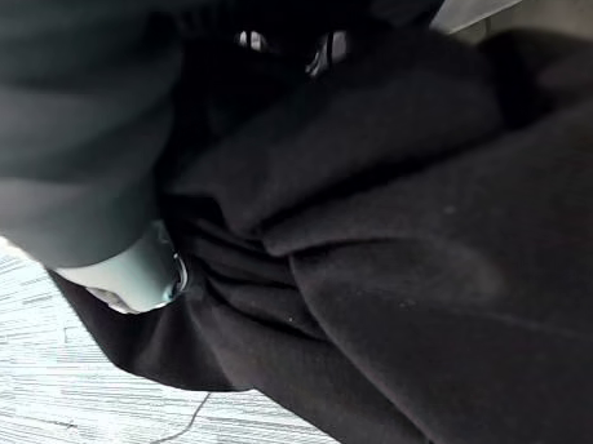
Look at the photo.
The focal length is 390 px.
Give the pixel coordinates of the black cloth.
[393, 291]

